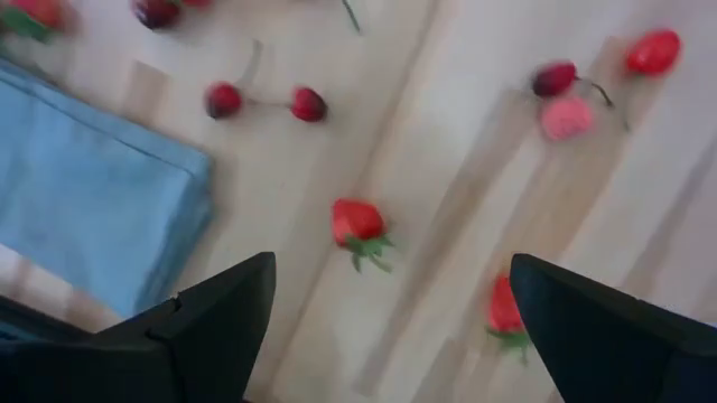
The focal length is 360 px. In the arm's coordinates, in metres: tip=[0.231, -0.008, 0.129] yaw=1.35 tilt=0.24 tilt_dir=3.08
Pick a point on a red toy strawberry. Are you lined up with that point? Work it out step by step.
Red toy strawberry: at (356, 219)
Where the gripper would land: (385, 211)
Error right in the image ≈ -0.018 m
Error up in the image ≈ -0.002 m
Image right, in the arm's axes = (cos(yaw), sin(yaw)) = (cos(1.35), sin(1.35)) = (0.219, 0.976)
Image up, in the arm's axes = (-sin(yaw), cos(yaw)) = (-0.976, 0.219)
Move = error right × image right + error up × image up = -0.018 × (0.219, 0.976) + (-0.002) × (-0.976, 0.219) = (-0.002, -0.018) m
New position = tip + move = (0.231, -0.008) + (-0.002, -0.018) = (0.229, -0.026) m
Length of the move = √((-0.002)² + (-0.018)²) = 0.018 m
Lined up (within 0.02 m)? 0.018 < 0.02, so yes
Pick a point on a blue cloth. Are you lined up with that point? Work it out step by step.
Blue cloth: at (105, 206)
Where the gripper would land: (385, 211)
Error right in the image ≈ -0.188 m
Error up in the image ≈ 0.004 m
Image right, in the arm's axes = (cos(yaw), sin(yaw)) = (cos(1.35), sin(1.35)) = (0.219, 0.976)
Image up, in the arm's axes = (-sin(yaw), cos(yaw)) = (-0.976, 0.219)
Move = error right × image right + error up × image up = -0.188 × (0.219, 0.976) + 0.004 × (-0.976, 0.219) = (-0.045, -0.183) m
New position = tip + move = (0.231, -0.008) + (-0.045, -0.183) = (0.186, -0.191) m
Length of the move = √((-0.045)² + (-0.183)²) = 0.188 m
Lined up (within 0.02 m)? 0.188 ≥ 0.02, so no
